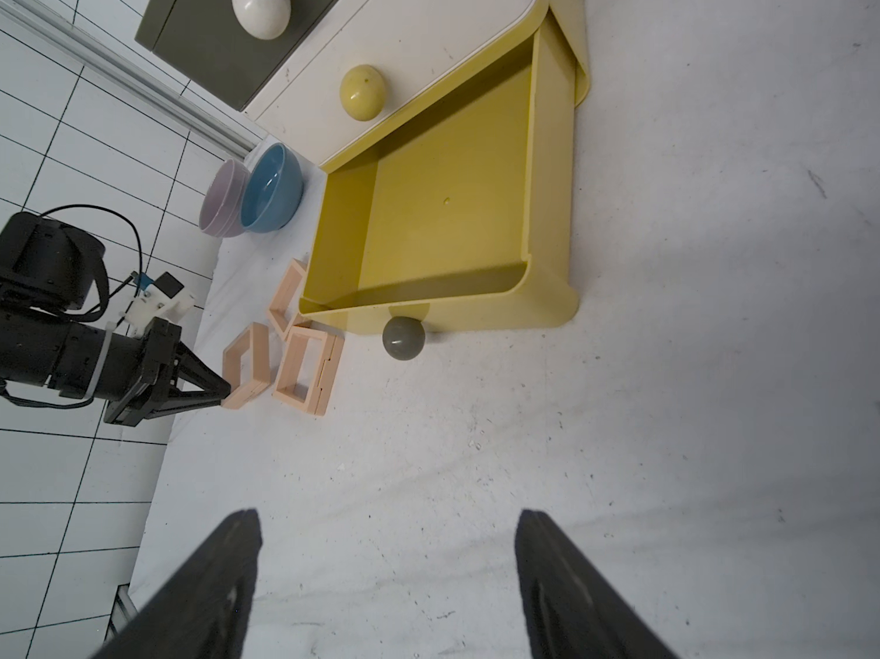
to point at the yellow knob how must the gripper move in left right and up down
left by 1.6 centimetres; up by 9.5 centimetres
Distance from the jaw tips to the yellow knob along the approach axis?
roughly 20.1 centimetres
